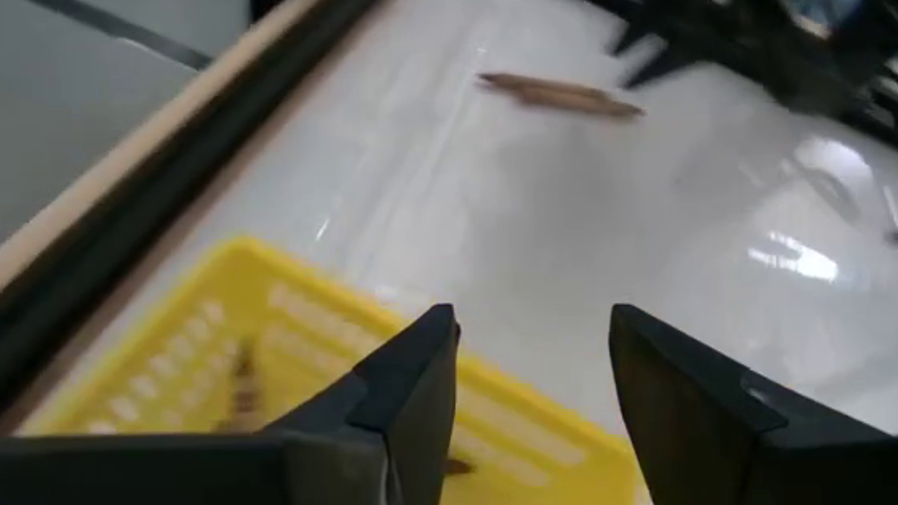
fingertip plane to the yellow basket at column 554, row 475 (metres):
0.052
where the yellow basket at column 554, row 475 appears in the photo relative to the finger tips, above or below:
below
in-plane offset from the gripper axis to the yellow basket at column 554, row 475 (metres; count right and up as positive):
(0.015, -0.090)
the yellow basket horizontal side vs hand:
right
